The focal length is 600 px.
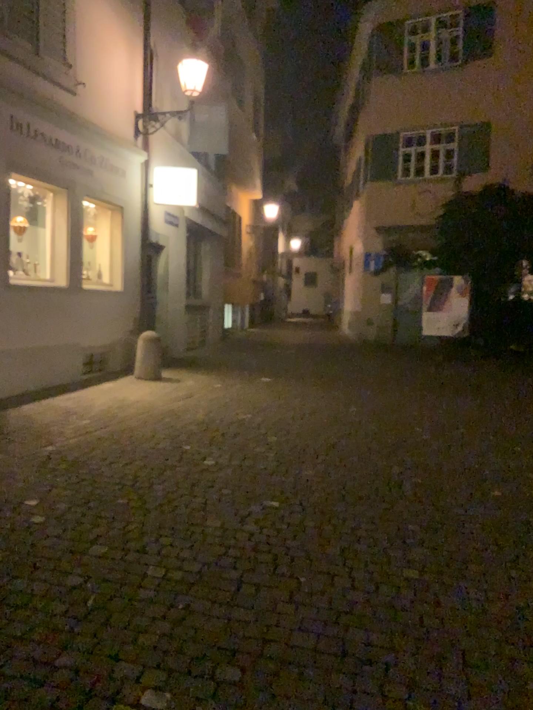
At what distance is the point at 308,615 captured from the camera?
2744 mm

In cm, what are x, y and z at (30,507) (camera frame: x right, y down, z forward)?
(-145, 99, 367)

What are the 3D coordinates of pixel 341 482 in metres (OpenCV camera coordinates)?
(0.58, 1.03, 4.54)

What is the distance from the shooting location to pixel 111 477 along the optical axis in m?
4.27

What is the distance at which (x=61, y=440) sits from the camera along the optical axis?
494cm

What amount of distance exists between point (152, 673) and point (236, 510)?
1.61 metres

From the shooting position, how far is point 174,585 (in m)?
2.92

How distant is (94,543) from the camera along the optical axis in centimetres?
328

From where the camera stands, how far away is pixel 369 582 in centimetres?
308

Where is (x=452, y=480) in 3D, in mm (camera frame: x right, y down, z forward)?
(1511, 1072, 4816)

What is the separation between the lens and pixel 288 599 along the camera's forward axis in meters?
2.87

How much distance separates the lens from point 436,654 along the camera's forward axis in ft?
8.30

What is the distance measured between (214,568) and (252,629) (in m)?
0.55

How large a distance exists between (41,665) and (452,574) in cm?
210

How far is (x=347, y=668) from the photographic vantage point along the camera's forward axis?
2.40m
